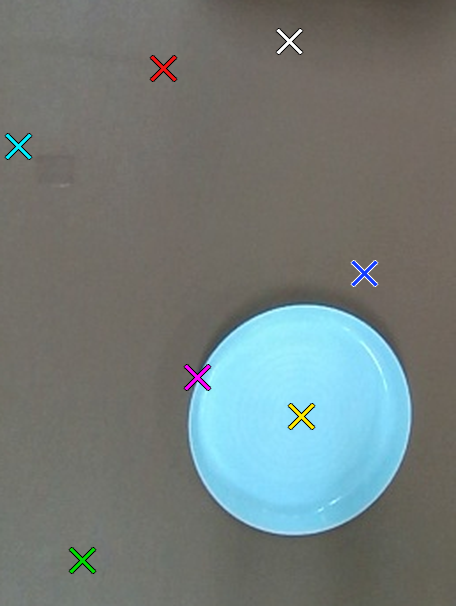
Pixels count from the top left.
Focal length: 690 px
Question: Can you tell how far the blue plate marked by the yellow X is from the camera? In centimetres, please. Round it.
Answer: about 58 cm

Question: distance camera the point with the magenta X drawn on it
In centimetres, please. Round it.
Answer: about 57 cm

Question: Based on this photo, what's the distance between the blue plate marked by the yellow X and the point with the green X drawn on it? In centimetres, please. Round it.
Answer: about 20 cm

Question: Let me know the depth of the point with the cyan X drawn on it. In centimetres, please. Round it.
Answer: about 54 cm

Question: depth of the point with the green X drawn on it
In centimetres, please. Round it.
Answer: about 57 cm

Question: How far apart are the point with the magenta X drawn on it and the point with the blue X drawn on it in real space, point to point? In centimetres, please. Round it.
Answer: about 17 cm

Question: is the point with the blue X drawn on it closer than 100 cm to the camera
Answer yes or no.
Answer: yes

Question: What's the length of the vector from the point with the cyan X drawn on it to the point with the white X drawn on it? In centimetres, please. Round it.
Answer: about 24 cm

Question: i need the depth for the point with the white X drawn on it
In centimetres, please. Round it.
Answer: about 56 cm

